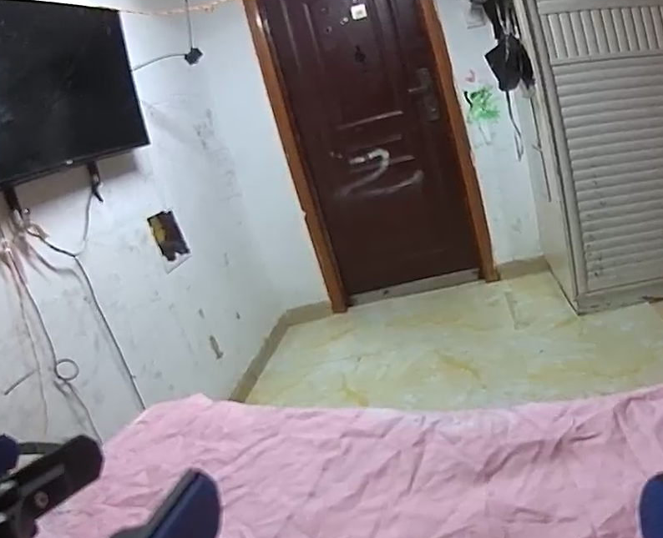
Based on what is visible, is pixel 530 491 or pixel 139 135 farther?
pixel 139 135

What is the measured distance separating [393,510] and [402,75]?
2448mm

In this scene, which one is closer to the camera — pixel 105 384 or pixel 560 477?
pixel 560 477

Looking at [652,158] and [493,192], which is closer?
[652,158]

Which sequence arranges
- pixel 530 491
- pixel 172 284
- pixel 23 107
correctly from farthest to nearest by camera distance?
pixel 172 284 → pixel 23 107 → pixel 530 491

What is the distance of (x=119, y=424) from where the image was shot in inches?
55.85

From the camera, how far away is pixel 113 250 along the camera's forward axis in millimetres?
1614

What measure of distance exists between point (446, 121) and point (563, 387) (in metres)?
1.469

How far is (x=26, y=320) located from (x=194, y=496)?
133.4 centimetres

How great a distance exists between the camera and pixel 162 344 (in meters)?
1.756

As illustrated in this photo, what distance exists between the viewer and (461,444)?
0.319m

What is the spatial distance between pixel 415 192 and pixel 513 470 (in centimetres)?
240.7

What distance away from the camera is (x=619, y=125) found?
1.700 metres

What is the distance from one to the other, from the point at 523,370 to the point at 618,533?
64.67 inches

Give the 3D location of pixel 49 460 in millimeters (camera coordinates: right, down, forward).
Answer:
(-109, 65, 162)

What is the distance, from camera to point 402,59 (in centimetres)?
241.6

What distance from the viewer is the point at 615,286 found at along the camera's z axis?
1.906 metres

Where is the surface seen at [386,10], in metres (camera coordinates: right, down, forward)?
(0.217, -1.311, 2.355)

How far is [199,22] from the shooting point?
2.469 m

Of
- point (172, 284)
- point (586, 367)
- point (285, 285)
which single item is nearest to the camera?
point (586, 367)

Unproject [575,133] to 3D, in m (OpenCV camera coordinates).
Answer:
(0.895, -0.541, 1.750)

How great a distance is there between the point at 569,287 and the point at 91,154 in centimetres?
193.5

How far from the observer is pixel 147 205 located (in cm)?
186.7
